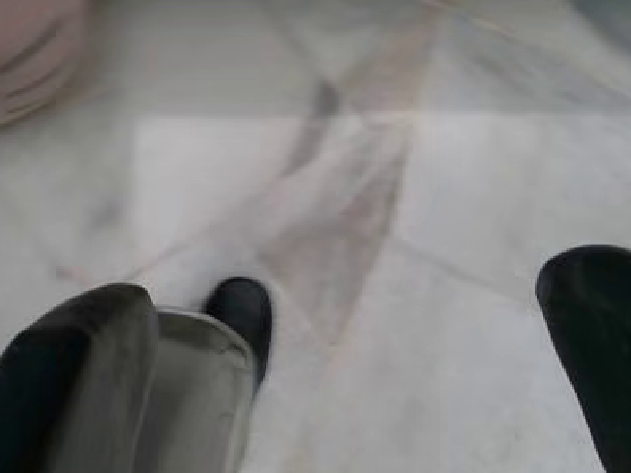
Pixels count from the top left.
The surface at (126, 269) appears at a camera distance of 61.8 cm.
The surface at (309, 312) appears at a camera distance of 63.1 cm.
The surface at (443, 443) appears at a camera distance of 64.0 cm.
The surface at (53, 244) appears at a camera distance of 61.2 cm.
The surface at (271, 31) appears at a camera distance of 63.5 cm.
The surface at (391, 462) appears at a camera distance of 63.5 cm.
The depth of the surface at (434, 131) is 64.4 cm.
